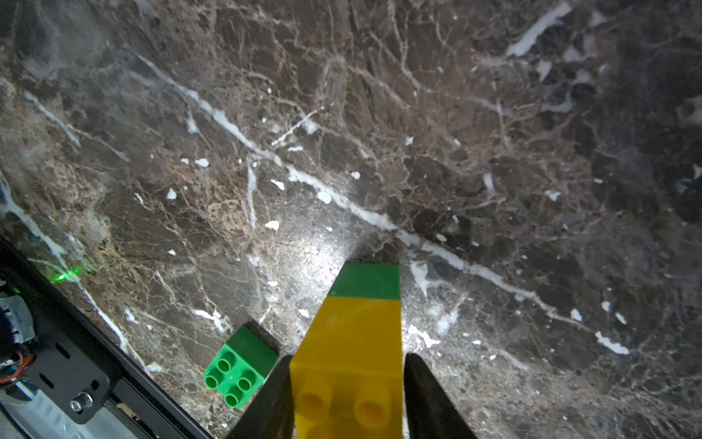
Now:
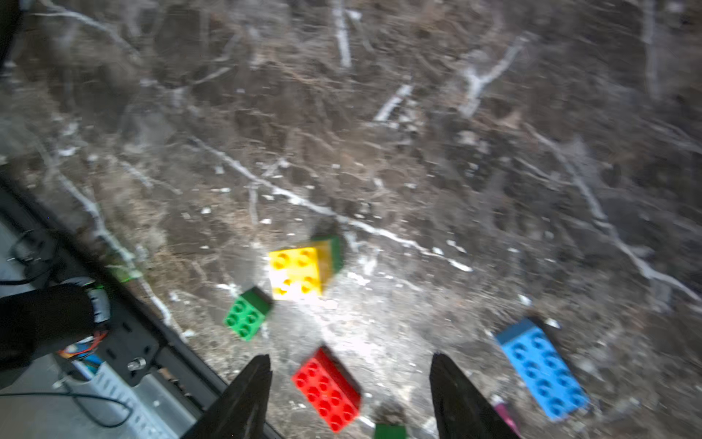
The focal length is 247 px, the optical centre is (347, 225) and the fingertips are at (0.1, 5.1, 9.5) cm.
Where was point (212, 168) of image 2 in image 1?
[179, 121]
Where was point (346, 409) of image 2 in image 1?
out of view
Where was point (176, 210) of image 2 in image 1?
[123, 187]
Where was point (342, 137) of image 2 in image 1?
[428, 82]
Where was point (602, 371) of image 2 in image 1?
out of view
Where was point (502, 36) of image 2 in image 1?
out of view
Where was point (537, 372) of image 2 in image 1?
out of view
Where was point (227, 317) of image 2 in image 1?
[208, 370]
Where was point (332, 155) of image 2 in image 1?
[403, 118]
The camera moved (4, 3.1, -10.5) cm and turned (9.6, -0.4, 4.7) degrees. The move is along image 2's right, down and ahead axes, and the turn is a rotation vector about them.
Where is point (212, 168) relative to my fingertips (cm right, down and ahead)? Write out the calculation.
Match in image 1: (179, 121)
Lens distortion: small
Without the rotation = (179, 121) rotated by (-9.6, 0.4, -4.7) degrees = (184, 180)
Disparity in x = 184 - 212 = -28 px
Pixels from centre = 184 - 347 = -163 px
Depth = (focal length × move right - pixels from centre × move ahead) / disparity = (247 × 4 - (-163) × (-10.5)) / (-28) = (988 - 1711.5) / (-28) = -723.5 / (-28) = 25.8 cm
Right of the camera ≈ -14.1 cm
Down from the camera ≈ -5.5 cm
From the fingertips = (right, down, depth) - fingertips = (-14.1, -5.5, 25.8) - (0.1, 5.1, 9.5) = (-14.2, -10.6, 16.3) cm
Between the fingers? no
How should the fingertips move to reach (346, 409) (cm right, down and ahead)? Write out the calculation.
Match in image 1: out of view, so can't triangulate
Depth ≈ 22.8 cm
Right of the camera ≈ -0.1 cm
Down from the camera ≈ 15.8 cm
From the fingertips = (right, down, depth) - fingertips = (-0.1, 15.8, 22.8) - (0.1, 5.1, 9.5) = (-0.2, 10.7, 13.3) cm
Between the fingers? no
